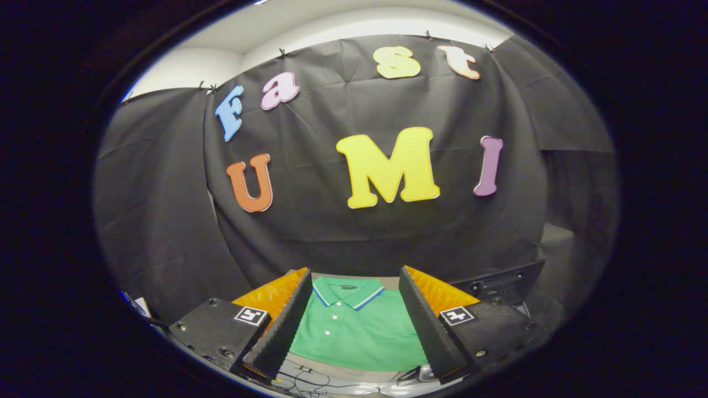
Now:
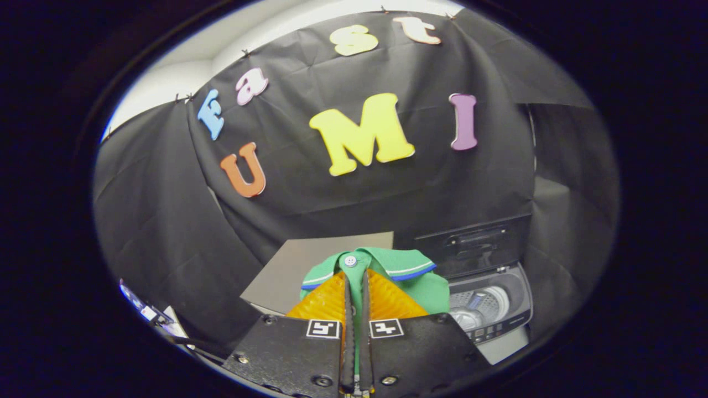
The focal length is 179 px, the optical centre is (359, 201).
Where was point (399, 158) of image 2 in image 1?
[422, 199]
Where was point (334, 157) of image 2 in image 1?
[356, 188]
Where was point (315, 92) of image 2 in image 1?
[347, 112]
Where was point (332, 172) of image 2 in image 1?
[350, 204]
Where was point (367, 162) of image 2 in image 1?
[390, 199]
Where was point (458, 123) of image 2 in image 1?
[484, 168]
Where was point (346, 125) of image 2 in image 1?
[375, 156]
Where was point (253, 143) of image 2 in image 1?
[267, 155]
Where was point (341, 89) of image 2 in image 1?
[376, 114]
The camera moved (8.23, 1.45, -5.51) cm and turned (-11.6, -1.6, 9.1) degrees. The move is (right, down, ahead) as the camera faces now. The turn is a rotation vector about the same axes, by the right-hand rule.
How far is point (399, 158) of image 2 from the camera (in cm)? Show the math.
Same point in image 1: (422, 199)
Lens distortion: too large to triangulate
Depth by eye ≈ 69.4 cm
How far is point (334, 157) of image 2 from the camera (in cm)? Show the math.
Same point in image 1: (356, 188)
Lens distortion: too large to triangulate
Depth by eye ≈ 69.9 cm
